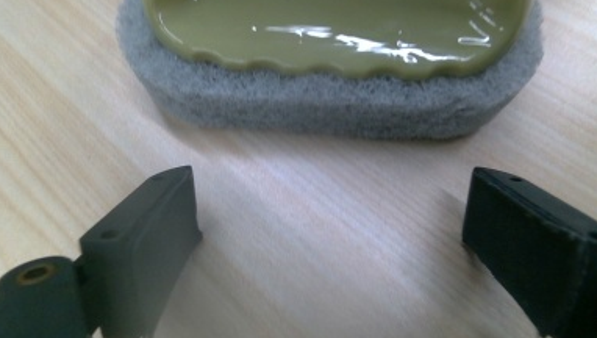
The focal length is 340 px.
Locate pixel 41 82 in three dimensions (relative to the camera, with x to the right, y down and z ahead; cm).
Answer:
(-9.6, -3.2, 12.5)

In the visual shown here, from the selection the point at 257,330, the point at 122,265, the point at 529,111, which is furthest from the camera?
the point at 529,111

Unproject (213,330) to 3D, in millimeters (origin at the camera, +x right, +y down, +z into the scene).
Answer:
(-23, 44, 92)

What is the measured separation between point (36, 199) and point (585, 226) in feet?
0.471

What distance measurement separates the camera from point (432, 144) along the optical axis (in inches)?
4.45

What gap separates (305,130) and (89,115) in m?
0.077

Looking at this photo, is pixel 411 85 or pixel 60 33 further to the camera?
pixel 60 33

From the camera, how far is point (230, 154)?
11.3cm

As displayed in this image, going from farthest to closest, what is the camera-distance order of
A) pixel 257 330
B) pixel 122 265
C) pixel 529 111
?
1. pixel 529 111
2. pixel 257 330
3. pixel 122 265

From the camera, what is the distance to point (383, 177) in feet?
0.357

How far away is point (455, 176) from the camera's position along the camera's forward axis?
10.9 cm

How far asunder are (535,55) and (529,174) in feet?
0.121

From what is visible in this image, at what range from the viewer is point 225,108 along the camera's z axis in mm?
104

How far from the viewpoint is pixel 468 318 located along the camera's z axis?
0.304ft

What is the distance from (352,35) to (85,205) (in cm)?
9.7

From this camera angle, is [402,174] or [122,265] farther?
[402,174]

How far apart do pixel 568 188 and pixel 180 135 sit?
0.418 ft

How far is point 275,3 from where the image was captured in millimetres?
98

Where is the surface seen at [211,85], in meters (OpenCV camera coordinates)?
(-0.025, -0.025, 0.099)

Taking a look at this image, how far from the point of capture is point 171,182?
3.20 inches

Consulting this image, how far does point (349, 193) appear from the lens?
107mm

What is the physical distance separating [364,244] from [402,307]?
20 millimetres
